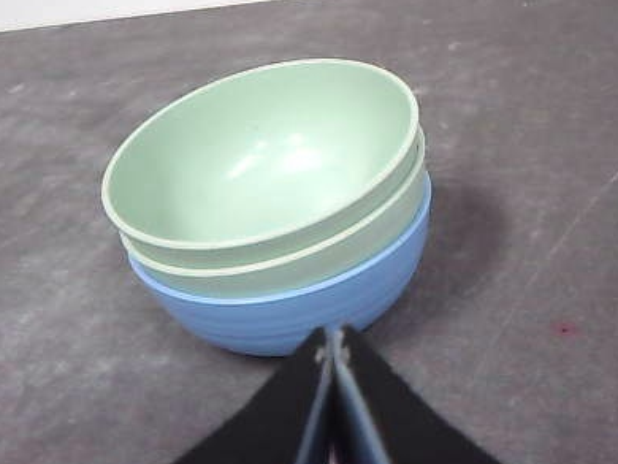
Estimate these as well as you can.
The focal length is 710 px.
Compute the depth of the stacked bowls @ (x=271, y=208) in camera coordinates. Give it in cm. About 35.9 cm.
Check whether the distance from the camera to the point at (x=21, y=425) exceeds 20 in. No.
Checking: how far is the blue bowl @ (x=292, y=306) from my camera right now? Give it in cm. About 26.9 cm.
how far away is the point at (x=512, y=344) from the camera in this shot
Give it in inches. About 11.5 in.
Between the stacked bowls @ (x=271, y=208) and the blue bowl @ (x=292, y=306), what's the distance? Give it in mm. About 99 mm.
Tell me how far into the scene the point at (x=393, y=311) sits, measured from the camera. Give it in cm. About 32.5 cm.
